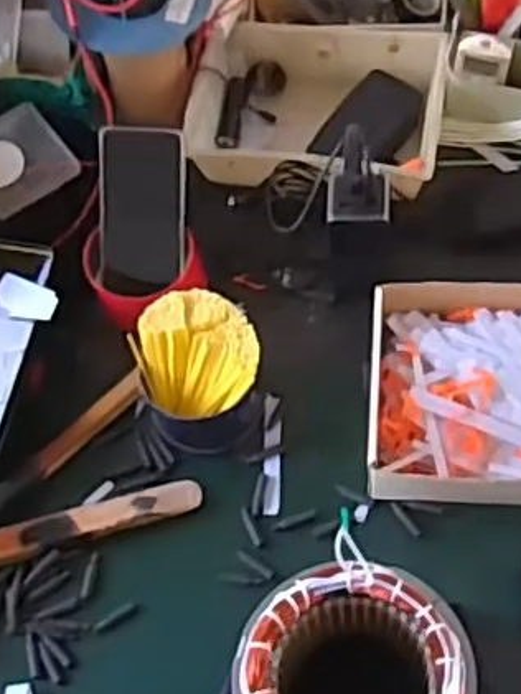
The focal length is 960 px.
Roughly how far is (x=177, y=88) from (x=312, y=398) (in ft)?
1.20

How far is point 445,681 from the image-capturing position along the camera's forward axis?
57.6 centimetres

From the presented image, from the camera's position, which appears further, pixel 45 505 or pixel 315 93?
pixel 315 93

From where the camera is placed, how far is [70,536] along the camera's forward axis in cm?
81.3

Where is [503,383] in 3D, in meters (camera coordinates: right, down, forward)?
(0.207, 0.031, 0.802)

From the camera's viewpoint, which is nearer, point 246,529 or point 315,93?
point 246,529

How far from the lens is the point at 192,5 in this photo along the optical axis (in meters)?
0.94

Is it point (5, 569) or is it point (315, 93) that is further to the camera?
point (315, 93)

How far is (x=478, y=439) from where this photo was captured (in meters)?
0.79

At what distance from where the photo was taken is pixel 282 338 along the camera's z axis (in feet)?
2.96

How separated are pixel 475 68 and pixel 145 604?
0.59 metres

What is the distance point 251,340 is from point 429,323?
0.542 feet

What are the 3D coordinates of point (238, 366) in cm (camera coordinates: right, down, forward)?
(-1.8, 1.7, 79.7)

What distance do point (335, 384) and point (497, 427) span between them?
0.521 ft

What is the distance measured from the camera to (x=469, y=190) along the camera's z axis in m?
0.94

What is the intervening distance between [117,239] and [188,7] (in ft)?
0.76

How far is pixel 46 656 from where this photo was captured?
0.78 metres

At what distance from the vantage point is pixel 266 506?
2.720 ft

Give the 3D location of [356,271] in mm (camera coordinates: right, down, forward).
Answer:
(94, -73, 928)

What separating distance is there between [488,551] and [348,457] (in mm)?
148

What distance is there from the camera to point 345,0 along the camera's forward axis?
1073mm
